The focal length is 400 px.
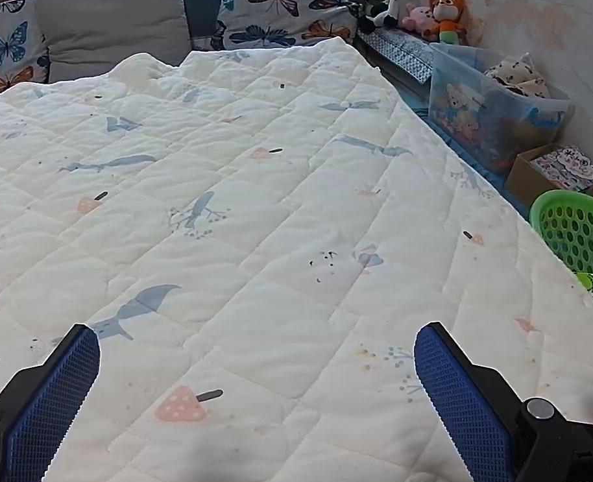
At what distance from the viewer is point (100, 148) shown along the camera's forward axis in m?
0.387

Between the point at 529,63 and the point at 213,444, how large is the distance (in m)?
1.319

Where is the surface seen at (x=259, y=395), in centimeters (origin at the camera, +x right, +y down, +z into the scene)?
(-1.9, 8.7, 21.4)

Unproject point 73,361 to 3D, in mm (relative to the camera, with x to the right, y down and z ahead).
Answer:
(-57, 32, 89)

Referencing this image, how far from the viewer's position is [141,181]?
0.349m

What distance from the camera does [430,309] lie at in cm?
27.2

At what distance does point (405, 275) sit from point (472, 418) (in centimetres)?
21.9

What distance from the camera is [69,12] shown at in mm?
1185

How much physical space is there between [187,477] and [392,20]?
1.721 metres

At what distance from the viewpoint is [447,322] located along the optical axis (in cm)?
26.4

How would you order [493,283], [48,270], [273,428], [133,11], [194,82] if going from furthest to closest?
1. [133,11]
2. [194,82]
3. [493,283]
4. [48,270]
5. [273,428]

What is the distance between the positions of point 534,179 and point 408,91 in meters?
0.697

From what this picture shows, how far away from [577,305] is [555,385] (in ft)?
0.309

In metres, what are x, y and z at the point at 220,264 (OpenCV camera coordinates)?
(-0.055, 0.017, 0.284)

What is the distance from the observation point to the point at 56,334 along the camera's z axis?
22.1 centimetres

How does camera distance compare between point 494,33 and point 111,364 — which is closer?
point 111,364

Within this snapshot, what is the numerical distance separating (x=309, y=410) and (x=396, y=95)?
0.478 metres

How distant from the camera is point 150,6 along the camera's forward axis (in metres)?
1.288

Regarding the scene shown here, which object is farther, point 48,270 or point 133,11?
point 133,11

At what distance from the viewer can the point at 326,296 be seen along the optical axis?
0.896ft

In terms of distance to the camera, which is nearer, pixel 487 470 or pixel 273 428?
pixel 487 470

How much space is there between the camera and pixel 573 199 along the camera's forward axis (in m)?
0.481

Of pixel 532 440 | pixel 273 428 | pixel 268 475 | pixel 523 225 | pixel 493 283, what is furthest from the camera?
pixel 523 225
